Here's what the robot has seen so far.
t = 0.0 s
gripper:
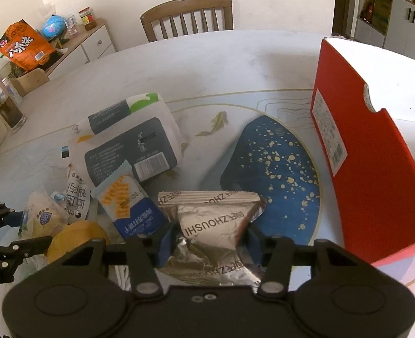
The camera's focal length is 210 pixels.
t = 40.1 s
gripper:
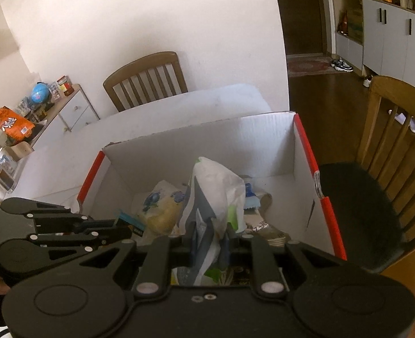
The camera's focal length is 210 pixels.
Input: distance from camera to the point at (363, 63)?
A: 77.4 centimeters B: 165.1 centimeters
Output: B
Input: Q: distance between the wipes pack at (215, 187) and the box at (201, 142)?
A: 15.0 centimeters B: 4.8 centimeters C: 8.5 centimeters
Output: A
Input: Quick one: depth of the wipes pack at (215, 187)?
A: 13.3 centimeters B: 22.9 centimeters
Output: A
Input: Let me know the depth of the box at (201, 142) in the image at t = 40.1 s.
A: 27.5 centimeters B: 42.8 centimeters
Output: A
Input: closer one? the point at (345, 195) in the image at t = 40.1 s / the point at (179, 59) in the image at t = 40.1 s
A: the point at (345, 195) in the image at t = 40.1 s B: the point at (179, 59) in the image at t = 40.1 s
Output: A
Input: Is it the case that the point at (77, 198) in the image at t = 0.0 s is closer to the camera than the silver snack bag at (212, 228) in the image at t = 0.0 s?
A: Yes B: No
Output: B
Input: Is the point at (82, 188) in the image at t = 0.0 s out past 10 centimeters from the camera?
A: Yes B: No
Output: A
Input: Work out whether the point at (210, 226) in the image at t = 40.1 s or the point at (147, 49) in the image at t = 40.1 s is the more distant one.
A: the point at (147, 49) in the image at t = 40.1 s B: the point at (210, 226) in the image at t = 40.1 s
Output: A
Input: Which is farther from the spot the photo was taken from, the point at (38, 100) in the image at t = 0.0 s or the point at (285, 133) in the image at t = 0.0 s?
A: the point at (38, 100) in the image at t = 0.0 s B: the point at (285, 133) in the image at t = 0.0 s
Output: A
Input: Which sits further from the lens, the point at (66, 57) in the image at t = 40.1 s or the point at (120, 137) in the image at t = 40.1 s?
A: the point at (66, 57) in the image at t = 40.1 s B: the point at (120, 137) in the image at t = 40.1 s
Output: A
